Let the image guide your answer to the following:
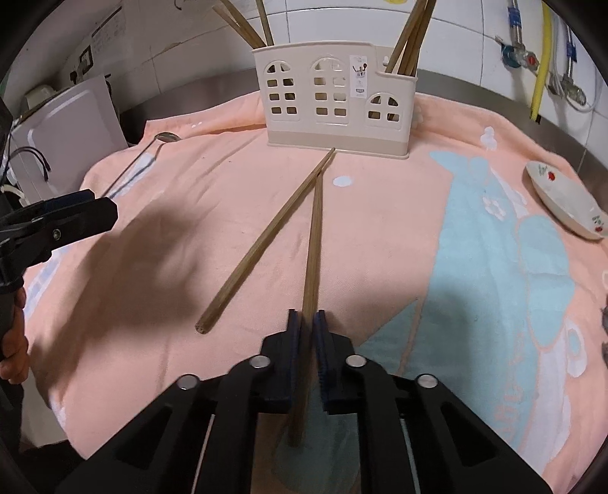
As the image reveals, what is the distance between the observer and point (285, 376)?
0.241 ft

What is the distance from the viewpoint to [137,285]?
0.153 m

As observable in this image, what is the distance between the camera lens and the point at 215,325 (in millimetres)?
129

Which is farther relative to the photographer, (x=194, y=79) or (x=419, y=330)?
(x=194, y=79)

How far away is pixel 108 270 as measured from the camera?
165mm

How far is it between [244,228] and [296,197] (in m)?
0.053

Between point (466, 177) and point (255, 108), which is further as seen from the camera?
point (255, 108)

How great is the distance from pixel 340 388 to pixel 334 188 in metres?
0.181

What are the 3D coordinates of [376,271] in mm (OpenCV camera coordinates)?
(47, 9, 148)

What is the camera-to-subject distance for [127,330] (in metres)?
0.126

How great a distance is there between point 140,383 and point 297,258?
0.135 meters

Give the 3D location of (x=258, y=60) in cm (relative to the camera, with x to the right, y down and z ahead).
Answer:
(-5.3, -23.8, 20.2)

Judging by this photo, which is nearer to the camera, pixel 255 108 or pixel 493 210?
pixel 493 210

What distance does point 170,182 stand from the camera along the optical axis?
0.256 metres

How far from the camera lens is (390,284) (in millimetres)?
140

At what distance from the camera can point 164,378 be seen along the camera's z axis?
0.106 metres

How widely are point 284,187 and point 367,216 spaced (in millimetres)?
86
